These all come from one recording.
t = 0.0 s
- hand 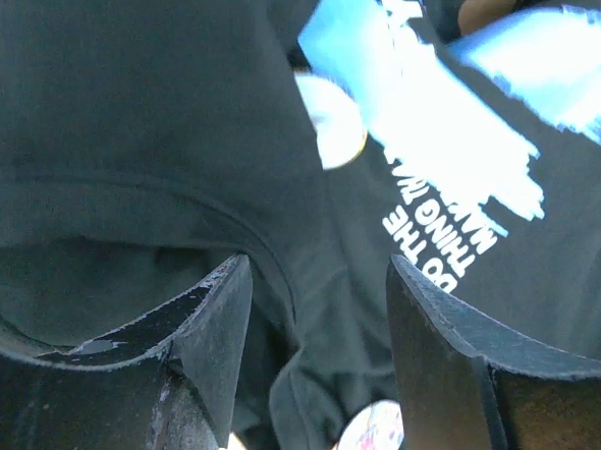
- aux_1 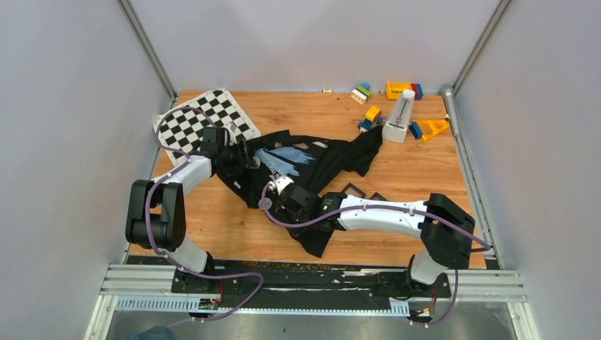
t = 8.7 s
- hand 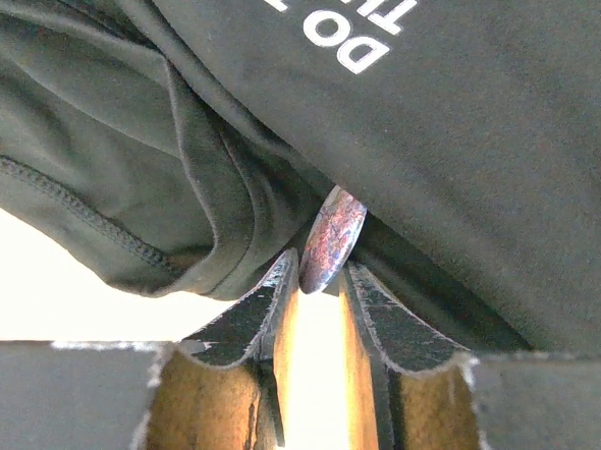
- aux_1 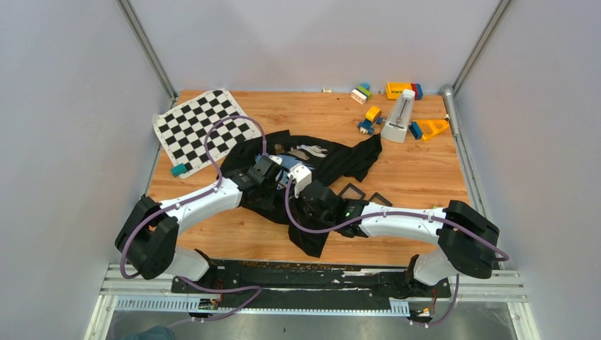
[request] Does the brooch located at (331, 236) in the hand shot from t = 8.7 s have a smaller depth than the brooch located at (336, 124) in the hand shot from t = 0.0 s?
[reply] yep
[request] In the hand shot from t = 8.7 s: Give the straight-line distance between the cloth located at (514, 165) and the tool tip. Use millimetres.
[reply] 68 mm
